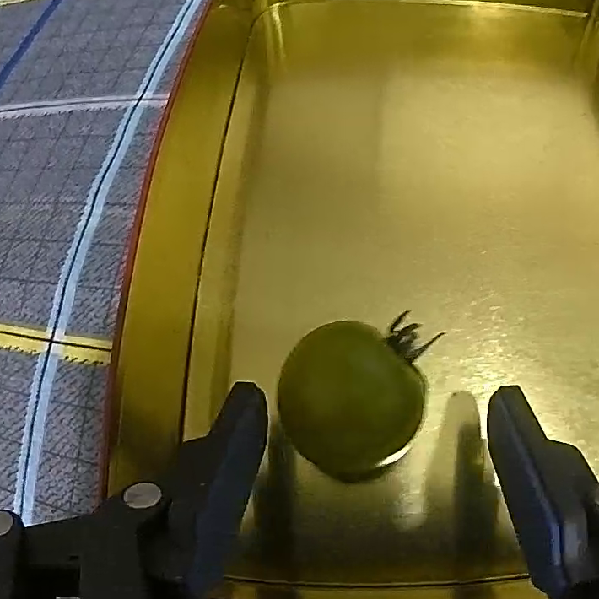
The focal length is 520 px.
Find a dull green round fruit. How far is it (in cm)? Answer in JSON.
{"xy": [351, 383], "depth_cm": 11.2}
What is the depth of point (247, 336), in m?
0.151
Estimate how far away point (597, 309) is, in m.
0.155
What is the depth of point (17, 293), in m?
0.159
